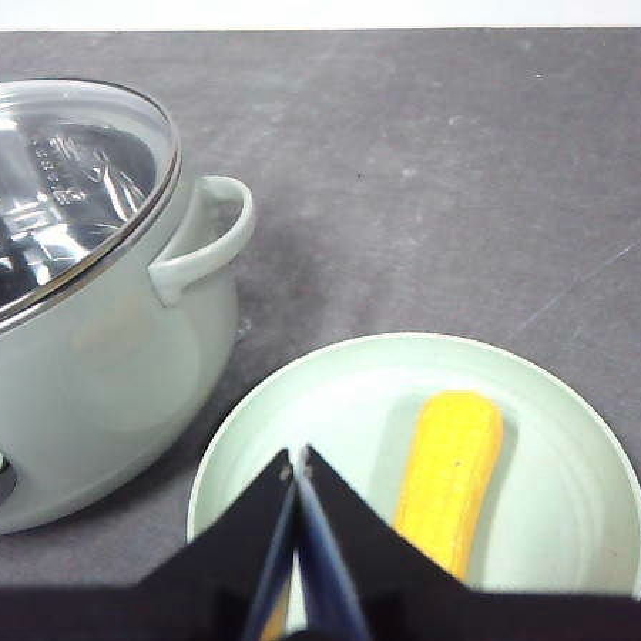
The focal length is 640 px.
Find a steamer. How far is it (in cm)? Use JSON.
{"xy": [89, 371], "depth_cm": 26.6}
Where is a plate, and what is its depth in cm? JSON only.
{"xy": [571, 499], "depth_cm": 29.3}
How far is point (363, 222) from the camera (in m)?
0.469
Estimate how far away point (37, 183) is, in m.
0.393
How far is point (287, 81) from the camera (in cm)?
65.1
